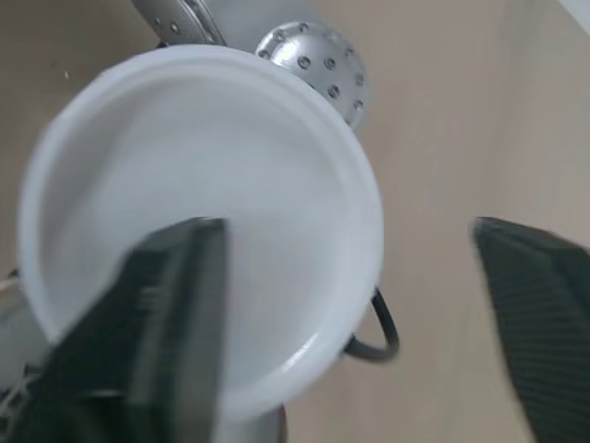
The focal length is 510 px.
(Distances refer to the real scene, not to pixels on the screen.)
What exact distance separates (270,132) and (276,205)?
0.58 inches

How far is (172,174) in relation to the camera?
0.327 ft

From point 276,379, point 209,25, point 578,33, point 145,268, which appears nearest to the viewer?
point 145,268

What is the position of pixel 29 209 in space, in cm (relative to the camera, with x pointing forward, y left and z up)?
(8.3, 4.3, 0.2)

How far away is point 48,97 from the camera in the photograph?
0.25 metres

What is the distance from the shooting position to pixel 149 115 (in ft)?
0.30

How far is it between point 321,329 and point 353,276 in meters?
0.01

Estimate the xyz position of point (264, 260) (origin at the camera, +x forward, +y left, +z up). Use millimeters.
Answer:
(104, 6, -8)

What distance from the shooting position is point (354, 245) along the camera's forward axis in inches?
4.07

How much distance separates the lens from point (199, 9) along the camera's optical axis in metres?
0.20

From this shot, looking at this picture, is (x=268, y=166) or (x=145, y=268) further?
(x=268, y=166)

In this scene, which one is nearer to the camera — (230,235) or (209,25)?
(230,235)

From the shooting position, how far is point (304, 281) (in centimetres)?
10.4

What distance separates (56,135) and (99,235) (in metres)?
0.02

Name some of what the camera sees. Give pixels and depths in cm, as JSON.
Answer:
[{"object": "lid", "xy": [209, 199], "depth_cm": 10.2}]

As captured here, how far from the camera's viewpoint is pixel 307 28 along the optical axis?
0.702ft

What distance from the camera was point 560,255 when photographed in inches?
3.05

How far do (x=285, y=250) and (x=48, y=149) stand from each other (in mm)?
47
